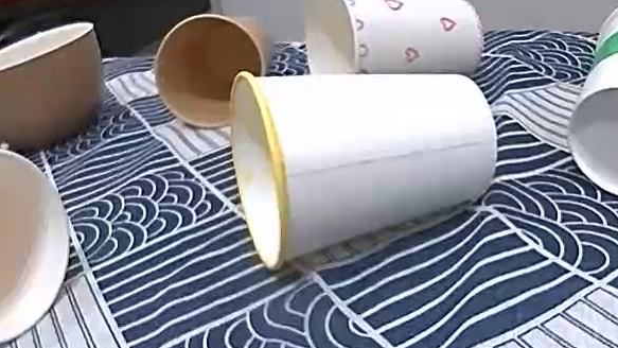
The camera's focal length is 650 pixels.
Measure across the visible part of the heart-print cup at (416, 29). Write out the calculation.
Physical span ≈ 10.9 cm
Edge pixels: (304, 28), (482, 31)
Span in pixels = √((482 − 304)² + (31 − 28)²) = 178 px
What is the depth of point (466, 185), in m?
0.25
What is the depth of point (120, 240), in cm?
28.3
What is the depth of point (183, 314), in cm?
23.3
